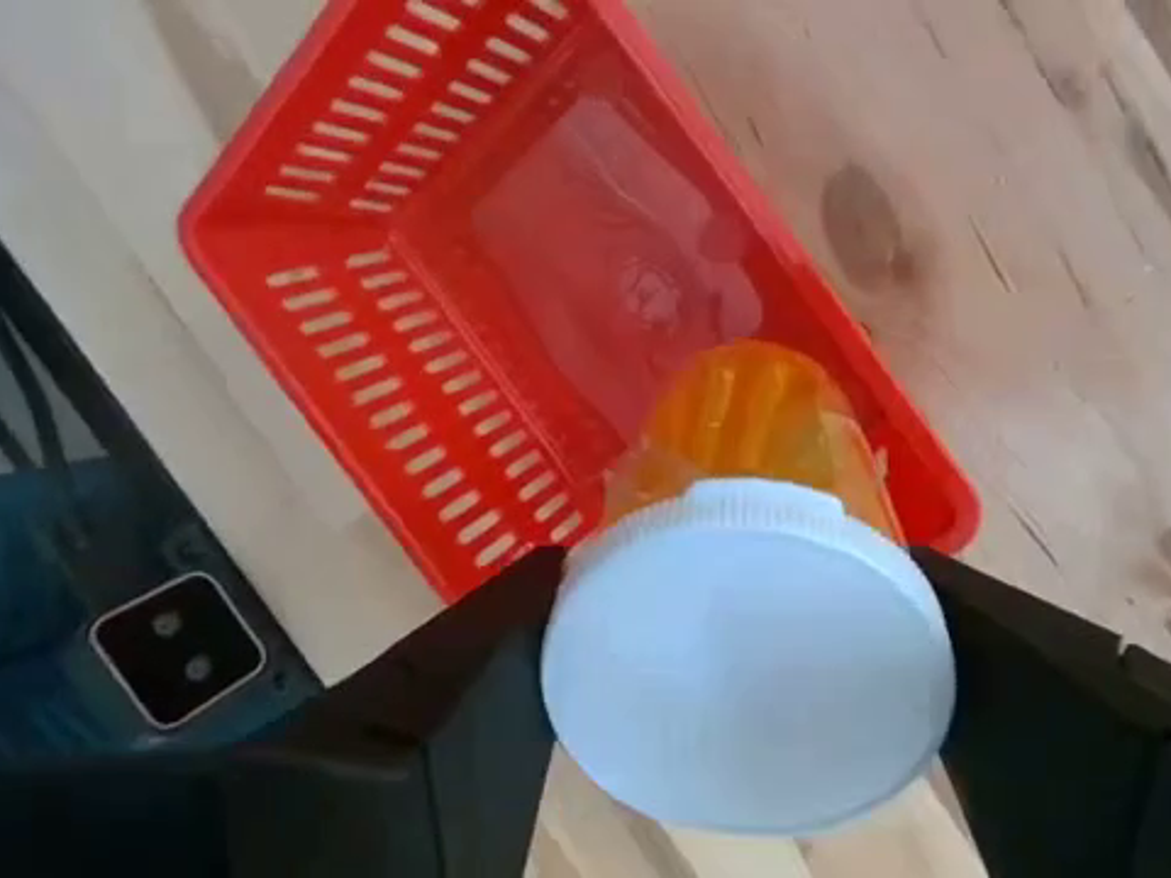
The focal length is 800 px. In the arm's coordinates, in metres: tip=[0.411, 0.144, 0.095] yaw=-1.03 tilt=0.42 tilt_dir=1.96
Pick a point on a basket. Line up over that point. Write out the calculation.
Basket: pixel (486, 235)
Going straight down, the gripper lands at: (746, 576)
Offset right in the image ≈ -0.104 m
Offset up in the image ≈ 0.040 m
Image right, in the arm's axes = (cos(yaw), sin(yaw)) = (cos(-1.03), sin(-1.03)) = (0.515, -0.857)
Image up, in the arm's axes = (-sin(yaw), cos(yaw)) = (0.857, 0.515)
Move = offset right × image right + offset up × image up = -0.104 × (0.515, -0.857) + 0.040 × (0.857, 0.515) = (-0.019, 0.110) m
Target = tip + move = (0.411, 0.144) + (-0.019, 0.110) = (0.392, 0.254) m
Length of the move = √((-0.019)² + 0.110²) = 0.112 m
Lined up already (within 0.02 m)? 0.112 ≥ 0.02, so no
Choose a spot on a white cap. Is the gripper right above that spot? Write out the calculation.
White cap: pixel (750, 662)
Going straight down, the gripper lands at: (746, 576)
Offset right in the image ≈ 0.009 m
Offset up in the image ≈ 0.003 m
Image right, in the arm's axes = (cos(yaw), sin(yaw)) = (cos(-1.03), sin(-1.03)) = (0.515, -0.857)
Image up, in the arm's axes = (-sin(yaw), cos(yaw)) = (0.857, 0.515)
Move = offset right × image right + offset up × image up = 0.009 × (0.515, -0.857) + 0.003 × (0.857, 0.515) = (0.007, -0.006) m
Target = tip + move = (0.411, 0.144) + (0.007, -0.006) = (0.418, 0.138) m
Length of the move = √(0.007² + (-0.006)²) = 0.009 m
Lined up (within 0.02 m)? 0.009 < 0.02, so yes
